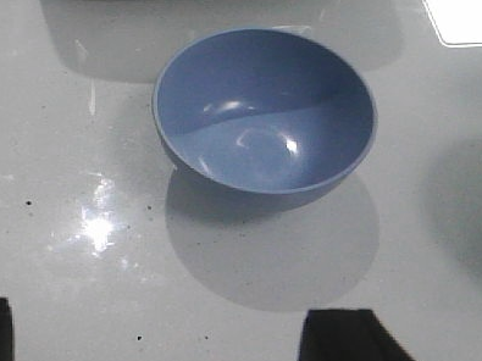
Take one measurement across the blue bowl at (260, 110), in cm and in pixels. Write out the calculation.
Physical span ≈ 13.5 cm
Edge pixels: (155, 86), (373, 136)
Span in the image = sqrt((373 - 155)^2 + (136 - 86)^2) = 224 px
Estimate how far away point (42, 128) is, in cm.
42.5
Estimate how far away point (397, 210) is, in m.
0.39
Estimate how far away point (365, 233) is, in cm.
38.0
